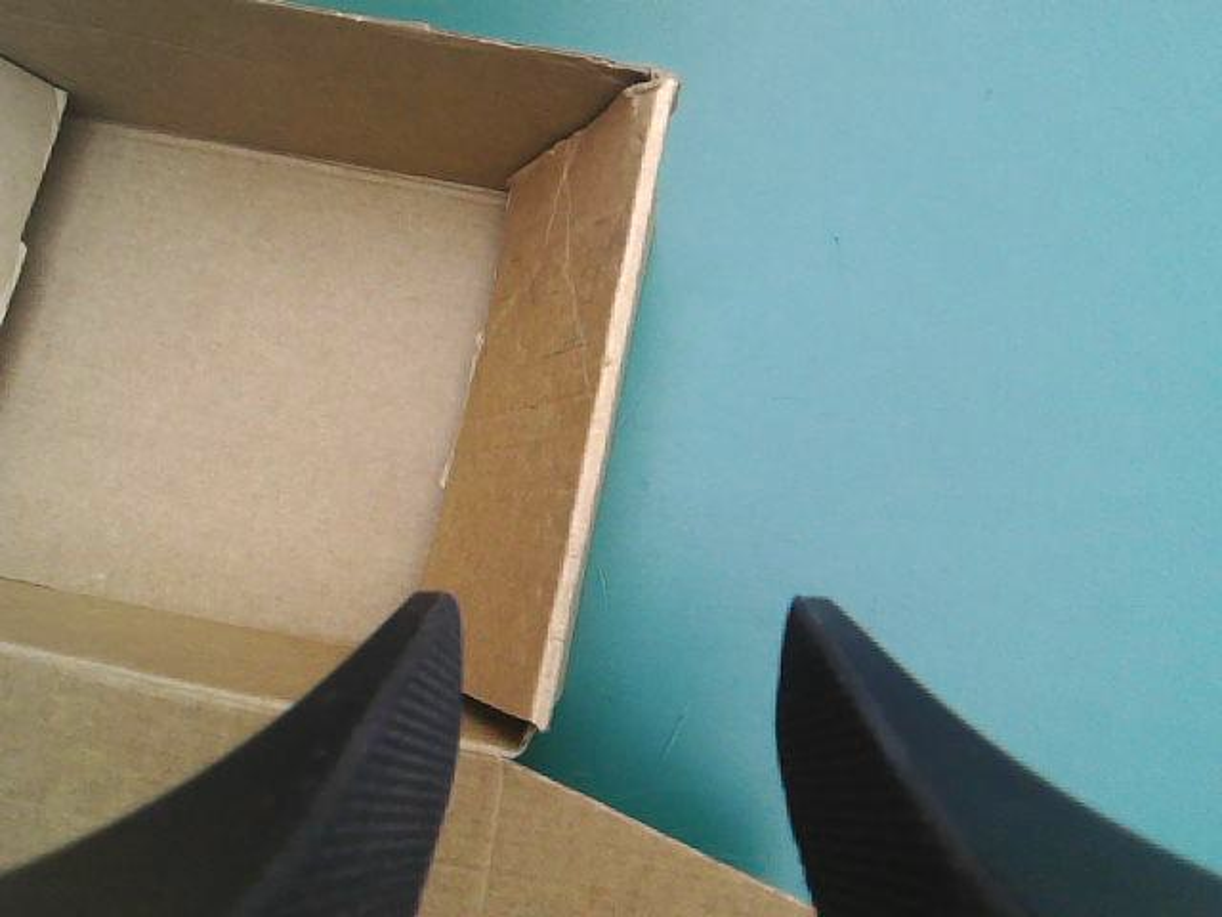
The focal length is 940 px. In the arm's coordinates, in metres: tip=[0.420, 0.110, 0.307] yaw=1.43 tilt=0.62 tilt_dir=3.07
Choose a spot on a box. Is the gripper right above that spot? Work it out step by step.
Box: pixel (325, 253)
Going straight down, the gripper lands at: (634, 662)
Error right in the image ≈ -0.122 m
Error up in the image ≈ 0.151 m
Image right, in the arm's axes = (cos(yaw), sin(yaw)) = (cos(1.43), sin(1.43)) = (0.140, 0.990)
Image up, in the arm's axes = (-sin(yaw), cos(yaw)) = (-0.990, 0.140)
Move = error right × image right + error up × image up = -0.122 × (0.140, 0.990) + 0.151 × (-0.990, 0.140) = (-0.167, -0.100) m
Goal = tip + move = (0.420, 0.110) + (-0.167, -0.100) = (0.253, 0.010) m
Length of the move = √((-0.167)² + (-0.100)²) = 0.195 m
Lined up (within 0.02 m)? 0.195 ≥ 0.02, so no
